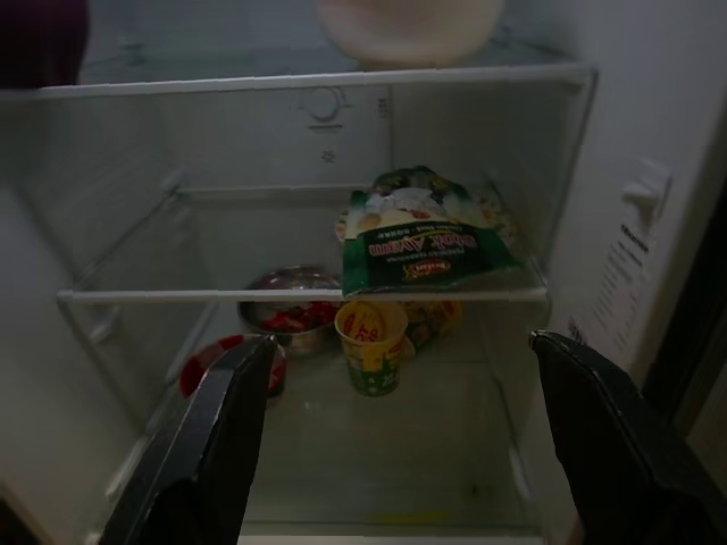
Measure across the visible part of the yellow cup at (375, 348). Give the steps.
Actual size ≈ 7.1 cm
Opposite edges: (343, 347), (403, 350)
Size in the image = sqrt((403 - 343)^2 + (350 - 347)^2) = 60 px
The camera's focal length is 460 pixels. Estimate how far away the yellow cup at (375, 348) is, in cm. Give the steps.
Depth = focal length * actual size / size in the image = 460 * 7.1 / 60 = 54.4 cm
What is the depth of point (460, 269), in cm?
40.1
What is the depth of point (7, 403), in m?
0.370
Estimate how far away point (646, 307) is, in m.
0.256
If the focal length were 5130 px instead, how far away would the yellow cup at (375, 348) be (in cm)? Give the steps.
Depth = focal length * actual size / size in the image = 5130 * 7.1 / 60 = 607.0 cm
